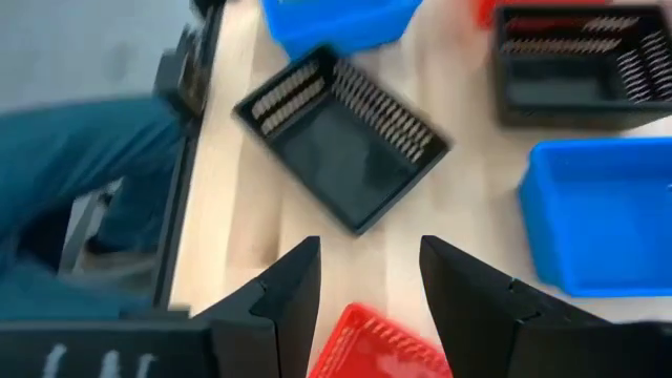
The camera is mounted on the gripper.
- Moving the blue basket at column 593, row 190 which way, left or right, would make it more off-centre in the picture?
- right
- Suppose two grippers wait at opposite side edges of the image. Which one, left or right, has the longer reach to the blue basket at column 593, row 190?
- left
